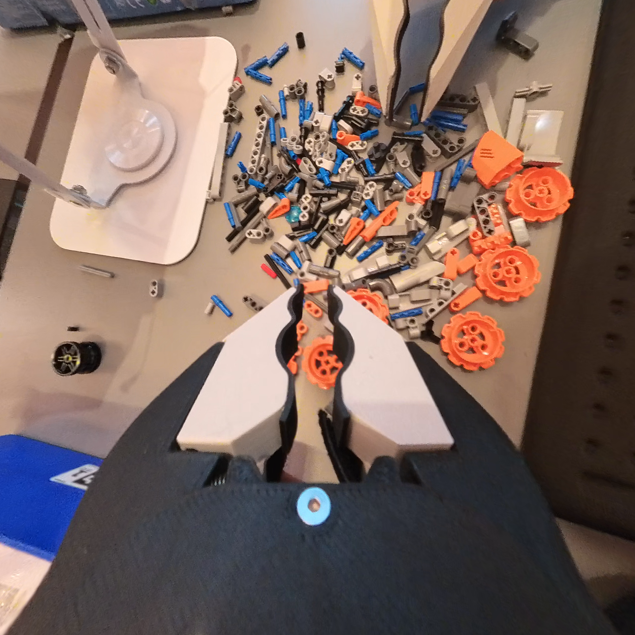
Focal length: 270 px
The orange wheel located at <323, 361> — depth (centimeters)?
The camera sees the orange wheel located at <323, 361> at a depth of 20.6 cm.
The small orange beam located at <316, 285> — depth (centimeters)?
The camera sees the small orange beam located at <316, 285> at a depth of 21.6 cm.
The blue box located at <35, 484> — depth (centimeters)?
The camera sees the blue box located at <35, 484> at a depth of 18.4 cm.
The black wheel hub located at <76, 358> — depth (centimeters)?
The camera sees the black wheel hub located at <76, 358> at a depth of 23.7 cm.
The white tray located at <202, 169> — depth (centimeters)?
The camera sees the white tray located at <202, 169> at a depth of 25.1 cm.
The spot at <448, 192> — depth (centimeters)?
The camera sees the spot at <448, 192> at a depth of 21.1 cm.
